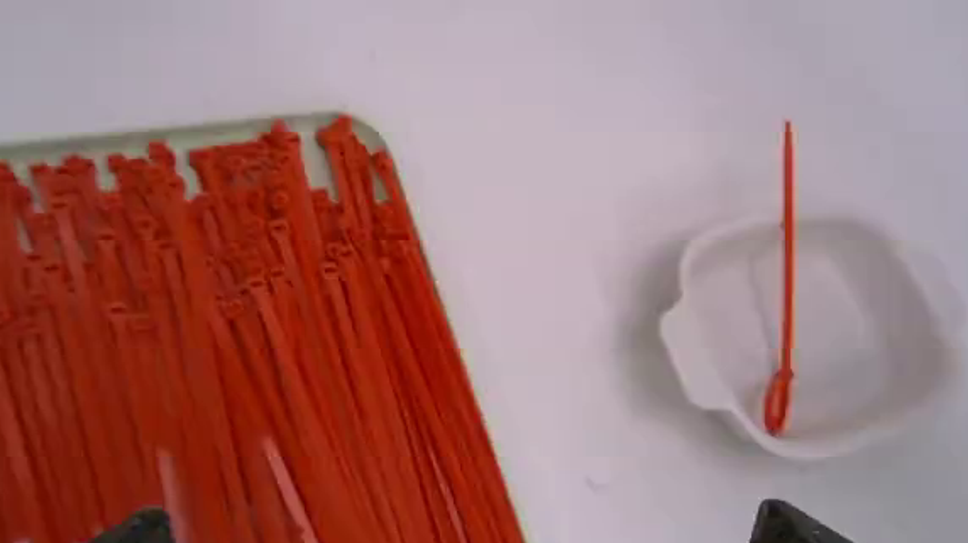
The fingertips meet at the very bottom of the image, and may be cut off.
Relative to the camera, the white dish at (870, 379) sits at a depth of 43cm.
The pale tray at (298, 127) lies ahead of the gripper tips, along the gripper axis, by 31cm.
The horizontal offset in the image from the tool tip to the pale tray at (298, 127) is 9cm left.
